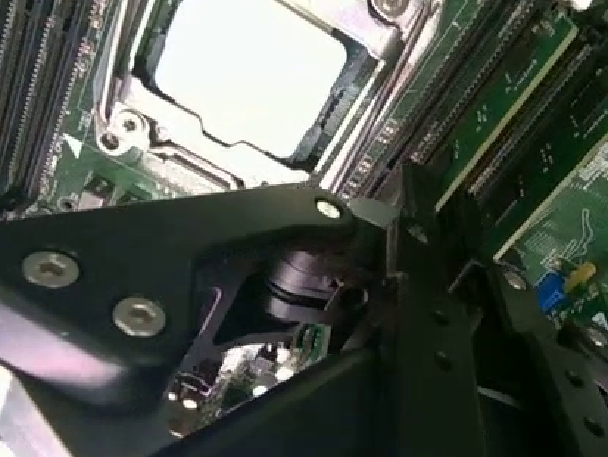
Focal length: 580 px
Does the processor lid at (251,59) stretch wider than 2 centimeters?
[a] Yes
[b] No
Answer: a
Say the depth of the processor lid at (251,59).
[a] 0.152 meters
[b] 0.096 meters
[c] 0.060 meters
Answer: a
